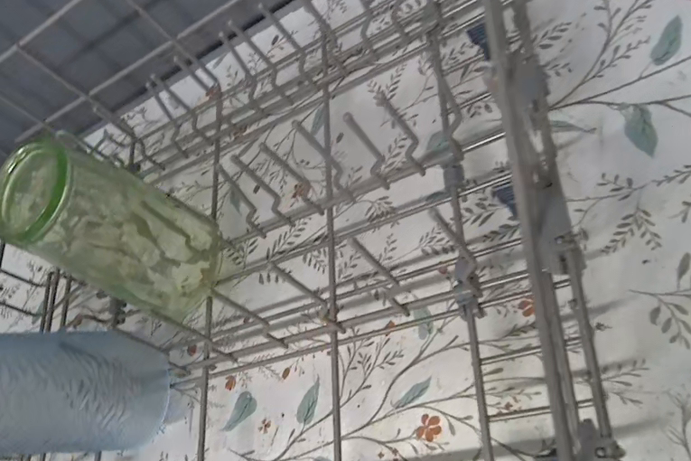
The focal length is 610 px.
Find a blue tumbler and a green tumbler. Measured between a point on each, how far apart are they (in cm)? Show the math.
Blue tumbler: at (13, 394), depth ≈ 34.8 cm
Green tumbler: at (72, 209), depth ≈ 34.9 cm
Offset in the image plane ≈ 10.5 cm
Depth offset = 34.9 − 34.8 = 0.1 cm
Distance = √(offset in the image plane² + depth offset²) = √(10.5² + 0.1²) = 10.5 cm
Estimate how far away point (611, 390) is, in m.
0.313
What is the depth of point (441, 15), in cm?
45.9
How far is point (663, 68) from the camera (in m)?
0.355
